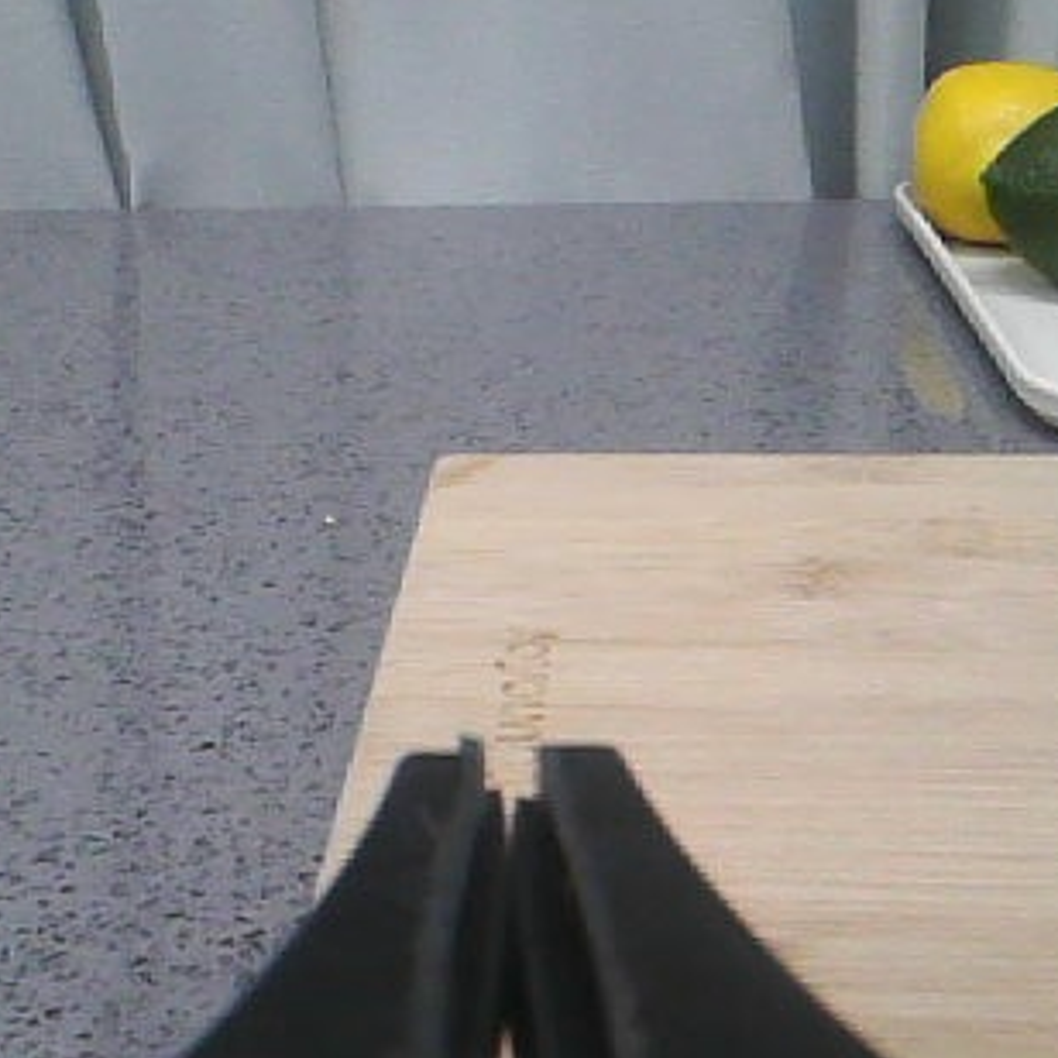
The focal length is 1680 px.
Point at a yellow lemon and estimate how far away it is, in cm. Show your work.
Location: (973, 104)
Opposite edges: (936, 224), (1020, 62)
Size in pixels = sqrt((1020 - 936)^2 + (224 - 62)^2) = 182 px
Real size ≈ 6.2 cm
Distance from the camera = focal length * real size / size in pixels = 1680 * 6.2 / 182 = 57.2 cm
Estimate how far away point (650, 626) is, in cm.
30.6
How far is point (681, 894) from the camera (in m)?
0.10
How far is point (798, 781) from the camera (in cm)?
25.9
